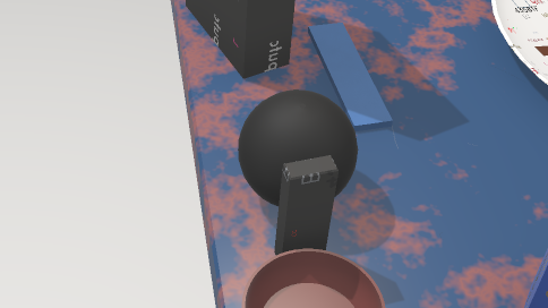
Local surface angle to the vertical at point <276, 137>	51 deg
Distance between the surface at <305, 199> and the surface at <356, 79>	0.16 m
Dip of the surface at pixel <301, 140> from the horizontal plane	36 deg
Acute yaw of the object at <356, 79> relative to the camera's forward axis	18 deg
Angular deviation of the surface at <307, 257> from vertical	16 deg
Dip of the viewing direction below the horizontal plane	46 deg
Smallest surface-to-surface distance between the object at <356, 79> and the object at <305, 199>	0.09 m
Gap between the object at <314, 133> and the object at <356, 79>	0.04 m
